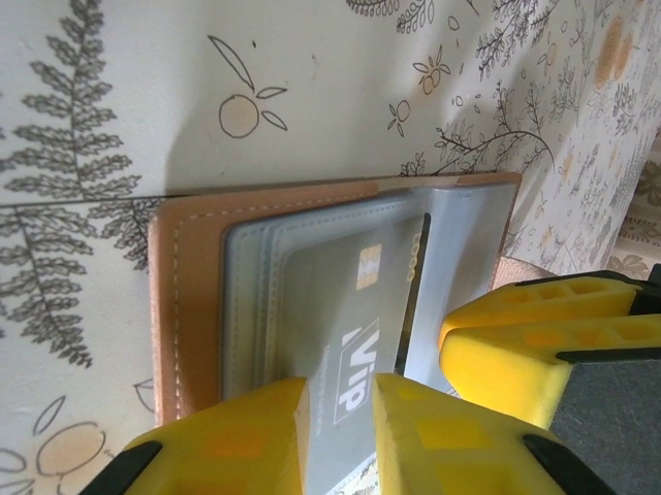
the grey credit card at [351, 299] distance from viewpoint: 10 cm
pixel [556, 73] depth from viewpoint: 18 cm
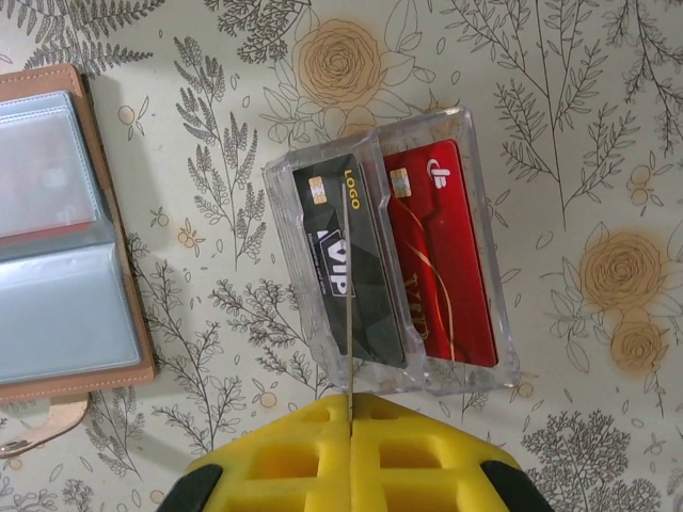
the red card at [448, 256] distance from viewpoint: 15 cm
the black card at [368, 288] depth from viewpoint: 17 cm
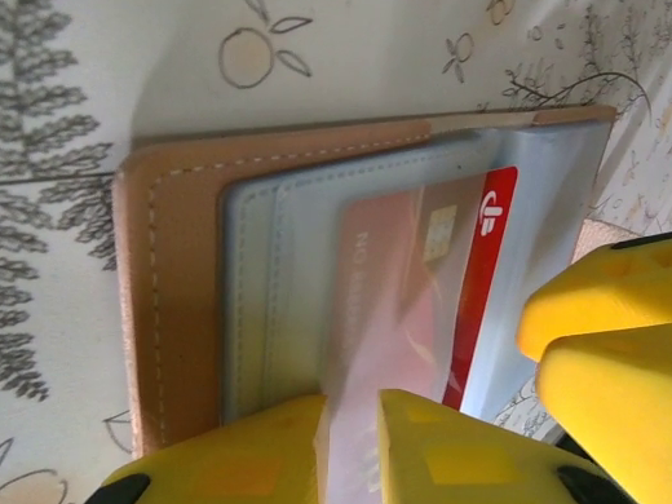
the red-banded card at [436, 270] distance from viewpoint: 11 cm
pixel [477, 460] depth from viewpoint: 7 cm
